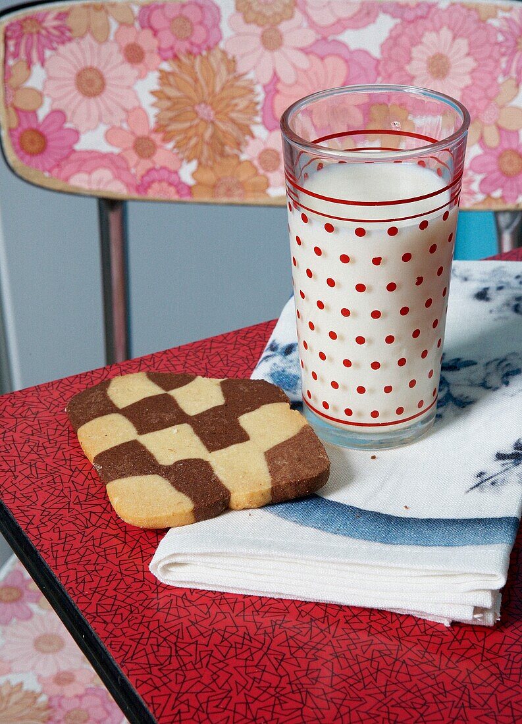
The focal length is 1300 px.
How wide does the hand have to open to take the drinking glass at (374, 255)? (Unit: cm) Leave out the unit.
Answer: 6
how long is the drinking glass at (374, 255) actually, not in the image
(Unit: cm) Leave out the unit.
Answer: 13
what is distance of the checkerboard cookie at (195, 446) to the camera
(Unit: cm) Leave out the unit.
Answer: 49
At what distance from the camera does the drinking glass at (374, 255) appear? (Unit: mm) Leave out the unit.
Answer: 452
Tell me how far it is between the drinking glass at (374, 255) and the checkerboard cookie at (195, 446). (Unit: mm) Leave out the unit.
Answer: 100
